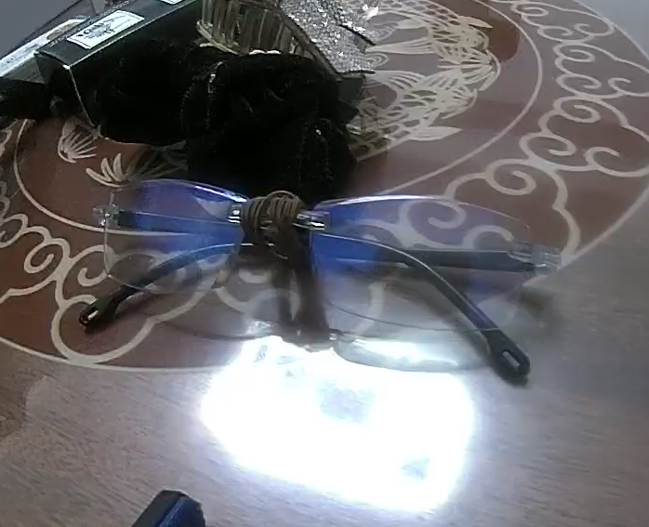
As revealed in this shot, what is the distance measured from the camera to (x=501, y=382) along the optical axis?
132 mm

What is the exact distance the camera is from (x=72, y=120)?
26.6 centimetres

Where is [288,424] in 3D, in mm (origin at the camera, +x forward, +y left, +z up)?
(134, 9, -38)

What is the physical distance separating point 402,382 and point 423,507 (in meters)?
0.03

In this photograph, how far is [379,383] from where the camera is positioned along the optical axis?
13.8 cm

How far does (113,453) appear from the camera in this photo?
0.14 m

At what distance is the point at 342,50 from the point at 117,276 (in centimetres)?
10.8

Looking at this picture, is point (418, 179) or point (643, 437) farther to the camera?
point (418, 179)

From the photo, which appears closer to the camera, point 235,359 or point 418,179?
point 235,359

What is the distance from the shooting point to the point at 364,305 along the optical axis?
15.6 centimetres

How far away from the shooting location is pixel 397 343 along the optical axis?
0.14 metres

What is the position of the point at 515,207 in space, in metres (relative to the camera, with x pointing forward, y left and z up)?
(0.173, -0.059, 0.018)

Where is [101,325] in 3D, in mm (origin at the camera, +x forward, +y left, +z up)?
(167, 69, -17)

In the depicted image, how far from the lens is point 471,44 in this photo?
25.4 centimetres

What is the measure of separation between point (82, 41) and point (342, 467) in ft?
0.73

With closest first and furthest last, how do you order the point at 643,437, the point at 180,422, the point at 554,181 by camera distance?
the point at 643,437 < the point at 180,422 < the point at 554,181

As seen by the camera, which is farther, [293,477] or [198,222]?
[198,222]

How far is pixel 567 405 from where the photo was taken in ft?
0.41

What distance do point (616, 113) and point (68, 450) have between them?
226mm

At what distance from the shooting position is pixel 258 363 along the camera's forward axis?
0.15m

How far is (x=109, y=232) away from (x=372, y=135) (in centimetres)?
10.1

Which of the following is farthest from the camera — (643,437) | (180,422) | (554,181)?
(554,181)

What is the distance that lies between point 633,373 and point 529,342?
0.093 ft
